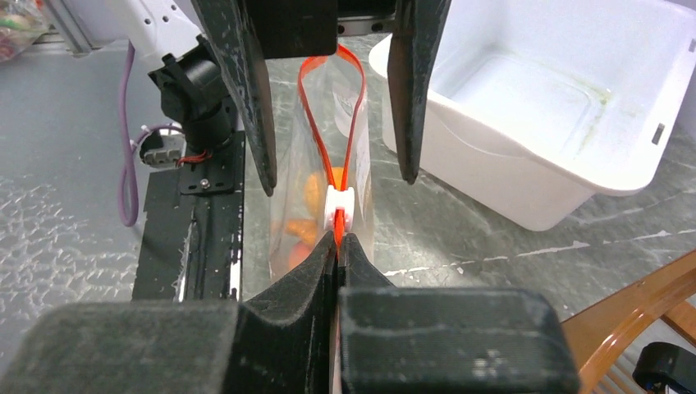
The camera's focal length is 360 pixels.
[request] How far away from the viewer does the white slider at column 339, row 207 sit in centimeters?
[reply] roughly 13.7 centimeters
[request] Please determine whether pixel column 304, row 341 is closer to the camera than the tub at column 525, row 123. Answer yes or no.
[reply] yes
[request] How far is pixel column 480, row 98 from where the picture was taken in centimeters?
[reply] roughly 60.0 centimeters
